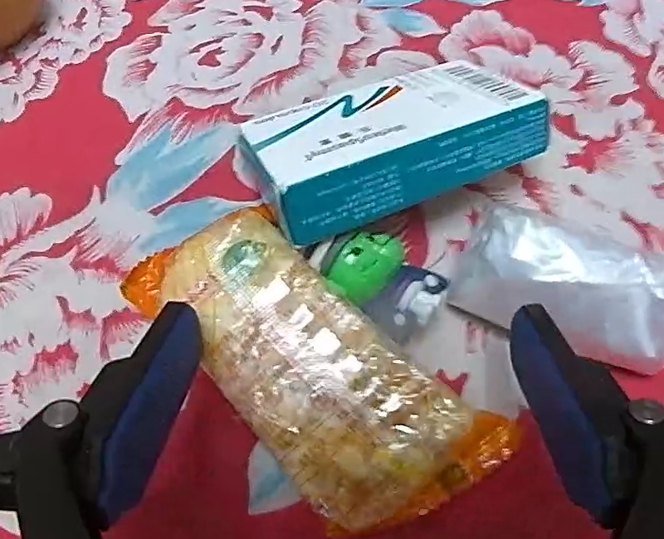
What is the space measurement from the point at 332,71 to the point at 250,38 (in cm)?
4.6

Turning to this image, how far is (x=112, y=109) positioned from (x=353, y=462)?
16.6 centimetres

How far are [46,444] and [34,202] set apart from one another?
0.13 metres

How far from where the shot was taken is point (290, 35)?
209 millimetres

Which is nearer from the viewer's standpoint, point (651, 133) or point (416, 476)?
point (416, 476)

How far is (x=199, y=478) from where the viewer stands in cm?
12.9

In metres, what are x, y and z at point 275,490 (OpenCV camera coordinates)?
(-0.015, 0.060, 0.128)

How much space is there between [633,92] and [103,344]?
9.17 inches

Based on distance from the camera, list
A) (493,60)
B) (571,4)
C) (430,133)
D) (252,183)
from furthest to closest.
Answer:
(571,4)
(493,60)
(252,183)
(430,133)

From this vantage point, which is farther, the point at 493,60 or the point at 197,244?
the point at 493,60

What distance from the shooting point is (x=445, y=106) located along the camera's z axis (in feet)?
0.47

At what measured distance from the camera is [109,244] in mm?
162

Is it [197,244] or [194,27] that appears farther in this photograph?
[194,27]

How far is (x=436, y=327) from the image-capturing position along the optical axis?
0.484ft

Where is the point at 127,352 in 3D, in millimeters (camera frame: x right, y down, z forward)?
(-62, 27, 146)

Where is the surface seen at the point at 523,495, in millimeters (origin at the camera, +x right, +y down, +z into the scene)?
(50, 64, 124)

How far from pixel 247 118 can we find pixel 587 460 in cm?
16.1

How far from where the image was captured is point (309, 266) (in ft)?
0.45

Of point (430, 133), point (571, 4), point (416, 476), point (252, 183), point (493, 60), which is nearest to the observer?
point (416, 476)

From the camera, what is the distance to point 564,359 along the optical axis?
3.63 inches

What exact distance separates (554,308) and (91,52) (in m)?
0.22

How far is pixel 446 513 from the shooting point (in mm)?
123

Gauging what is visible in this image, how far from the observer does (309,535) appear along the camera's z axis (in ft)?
0.40
